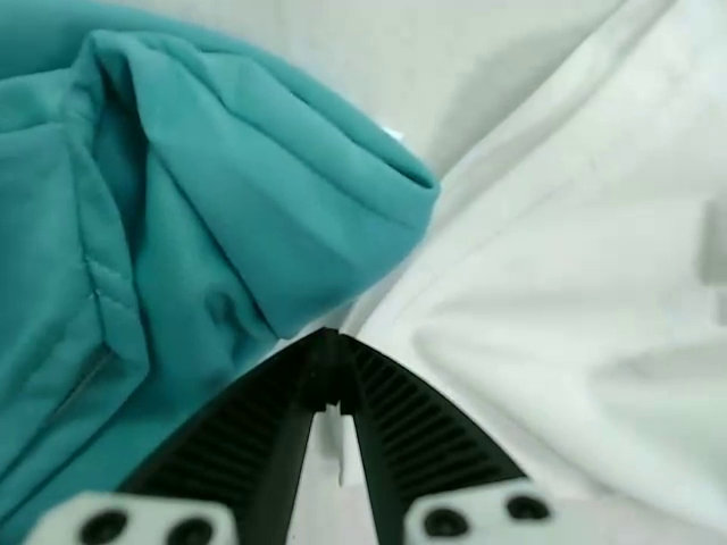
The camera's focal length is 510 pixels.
Depth to the spot at column 215, row 164, please. In cm, please. Roughly is fine. Just the number.
10
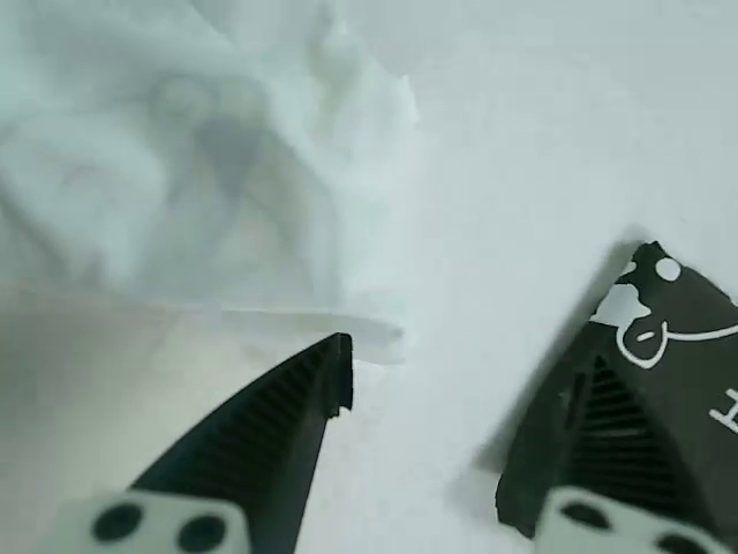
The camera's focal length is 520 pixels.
Depth to the spot at column 32, row 139, please. In cm, please. Roughly is fine. Just the number.
21
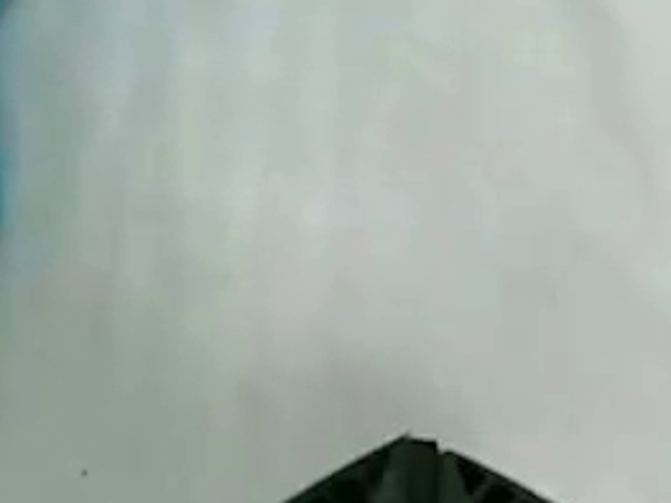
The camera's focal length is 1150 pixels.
Depth to the spot at column 90, row 19, please. In cm, please. Roughly is fine. Just the number.
16
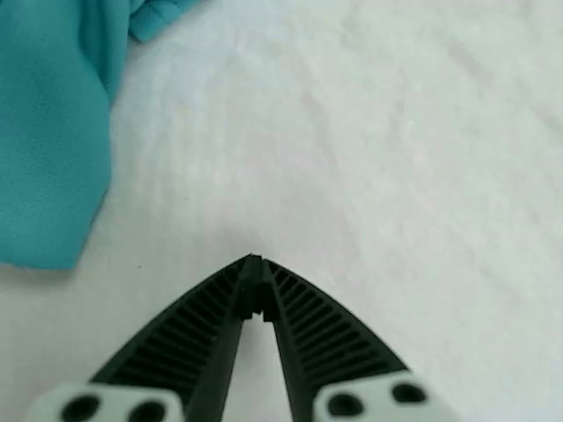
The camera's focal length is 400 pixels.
Depth to the spot at column 421, row 189, please. In cm, please. Roughly is fine. Just the number.
13
